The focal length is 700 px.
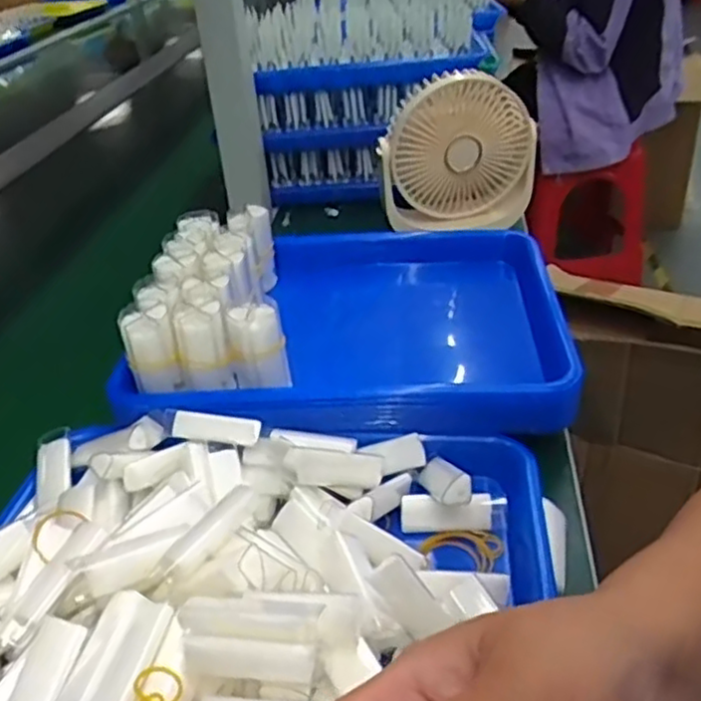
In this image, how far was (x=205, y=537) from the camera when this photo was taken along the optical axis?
361 millimetres

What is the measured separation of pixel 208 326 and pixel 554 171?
1501 millimetres

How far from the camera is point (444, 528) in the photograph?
1.401ft

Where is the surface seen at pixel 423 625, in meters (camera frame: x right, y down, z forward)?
(0.035, 0.130, 0.330)

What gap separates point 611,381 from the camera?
28.75 inches

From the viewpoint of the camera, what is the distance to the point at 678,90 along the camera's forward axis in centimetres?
190.6

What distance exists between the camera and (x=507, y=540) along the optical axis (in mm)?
425

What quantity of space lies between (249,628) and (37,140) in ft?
7.376

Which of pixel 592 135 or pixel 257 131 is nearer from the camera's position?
pixel 257 131

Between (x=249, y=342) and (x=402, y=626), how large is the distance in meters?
0.213

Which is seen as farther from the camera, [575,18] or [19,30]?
[19,30]

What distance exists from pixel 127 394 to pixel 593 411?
513 mm

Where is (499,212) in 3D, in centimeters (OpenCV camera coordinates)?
(16.5, -15.3, 77.5)

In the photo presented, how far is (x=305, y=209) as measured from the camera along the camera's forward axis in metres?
0.847

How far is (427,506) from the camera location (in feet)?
1.403

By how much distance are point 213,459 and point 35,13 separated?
2000 mm

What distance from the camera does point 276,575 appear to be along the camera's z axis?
34.2 centimetres

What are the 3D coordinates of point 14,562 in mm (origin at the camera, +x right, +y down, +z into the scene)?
(-177, 112, 368)

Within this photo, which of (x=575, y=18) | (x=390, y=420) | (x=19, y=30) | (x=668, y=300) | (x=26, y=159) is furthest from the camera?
(x=26, y=159)

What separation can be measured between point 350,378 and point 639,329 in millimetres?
460

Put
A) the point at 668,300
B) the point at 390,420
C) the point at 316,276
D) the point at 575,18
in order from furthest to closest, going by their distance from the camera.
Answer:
the point at 575,18 > the point at 668,300 > the point at 316,276 > the point at 390,420

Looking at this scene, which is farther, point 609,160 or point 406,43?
point 609,160

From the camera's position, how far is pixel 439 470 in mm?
445
